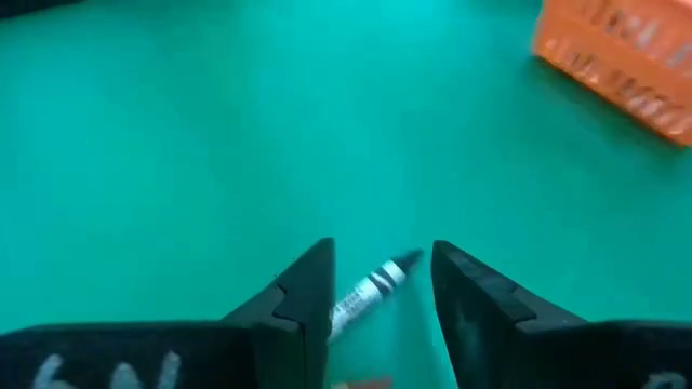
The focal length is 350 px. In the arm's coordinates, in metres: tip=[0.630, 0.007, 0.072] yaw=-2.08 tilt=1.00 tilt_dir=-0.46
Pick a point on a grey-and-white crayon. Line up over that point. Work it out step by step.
Grey-and-white crayon: pixel (372, 291)
Spot straight below the gripper: (379, 279)
Error right in the picture: about -0.003 m
Error up in the picture: about -0.005 m
Picture right, in the arm's axes = (cos(yaw), sin(yaw)) = (cos(-2.08), sin(-2.08)) = (-0.487, -0.873)
Picture up, in the arm's axes = (-sin(yaw), cos(yaw)) = (0.873, -0.487)
Move = error right * picture right + error up * picture up = -0.003 * (-0.487, -0.873) + (-0.005) * (0.873, -0.487) = (-0.003, 0.005) m
Target = tip + move = (0.630, 0.007) + (-0.003, 0.005) = (0.627, 0.012) m
Length of the move = sqrt((-0.003)^2 + 0.005^2) = 0.006 m
Lined up to begin with (within 0.02 m)? 0.006 < 0.02, so yes
